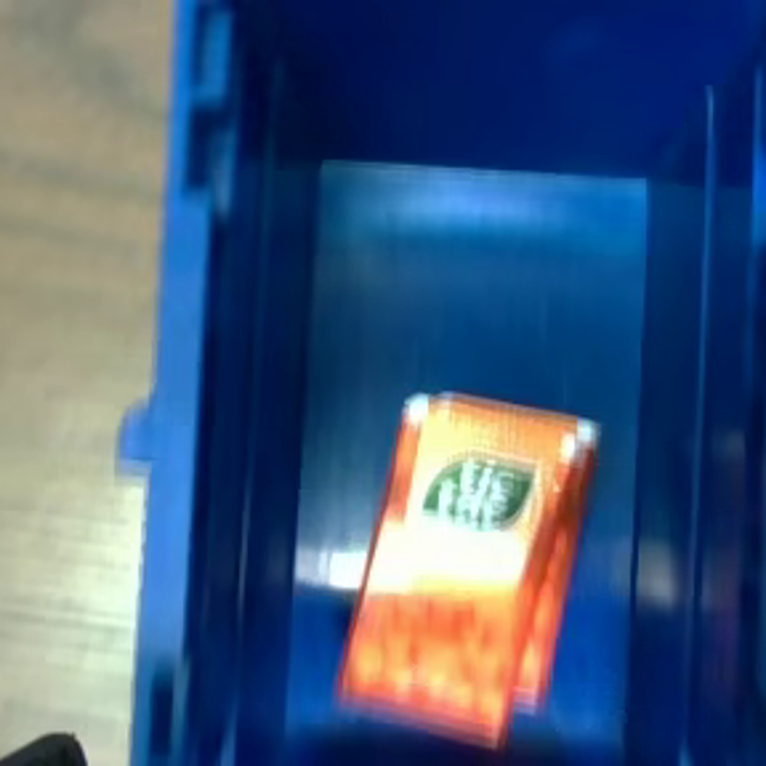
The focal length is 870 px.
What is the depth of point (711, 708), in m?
0.144
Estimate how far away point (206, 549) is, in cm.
13.1
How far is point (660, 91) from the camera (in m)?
0.163
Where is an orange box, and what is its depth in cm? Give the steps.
Location: (474, 546)
Edge pixels: (373, 545), (567, 589)
Size in pixels = √((567 − 373)² + (589 − 545)²) = 199 px
Real size ≈ 4.0 cm
Distance = focal length × real size ÷ size in pixels = 870 × 4.0 ÷ 199 = 17.5 cm
